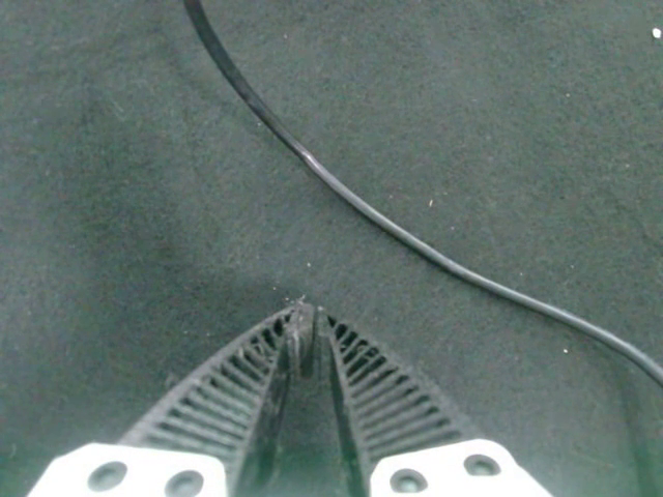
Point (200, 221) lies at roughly 171mm from the camera.
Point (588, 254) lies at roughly 162mm from the camera.
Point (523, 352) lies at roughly 157mm from the camera.
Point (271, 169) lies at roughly 174mm from the camera.
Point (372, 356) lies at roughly 112mm from the camera.
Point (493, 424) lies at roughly 153mm from the camera.
